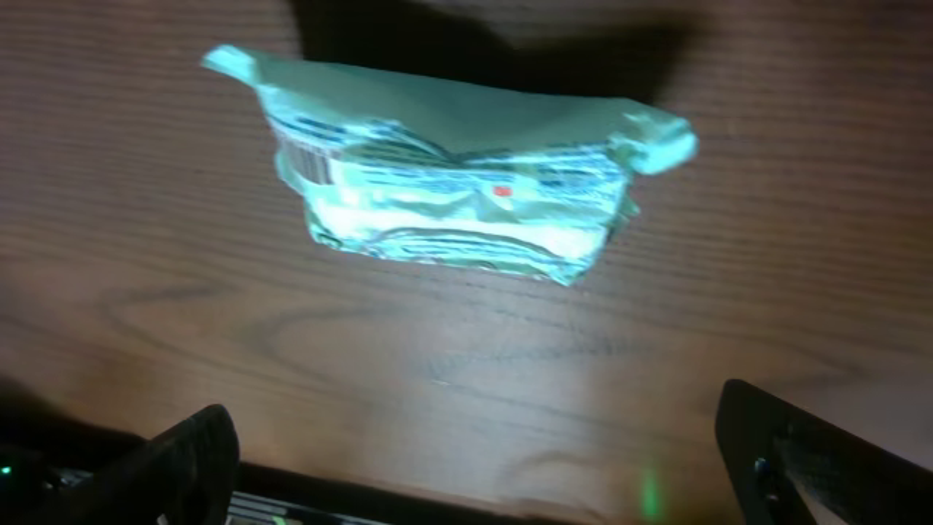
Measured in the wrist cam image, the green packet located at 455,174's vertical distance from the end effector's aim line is 4.0 cm up.
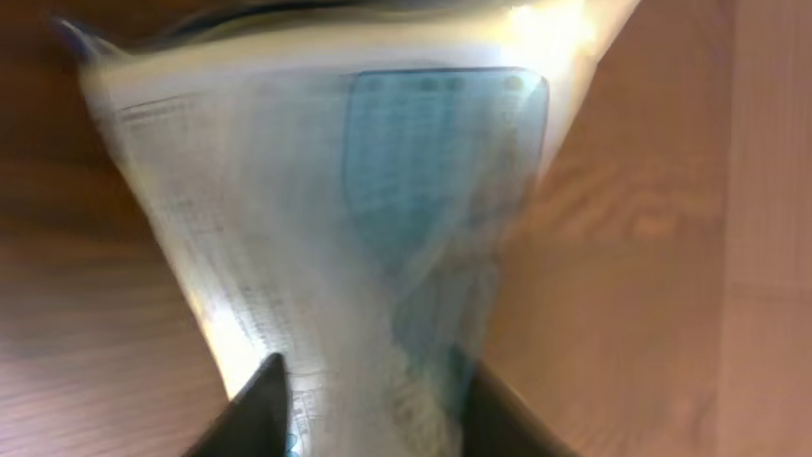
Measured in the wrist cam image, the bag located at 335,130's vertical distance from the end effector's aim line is 3.0 cm up.
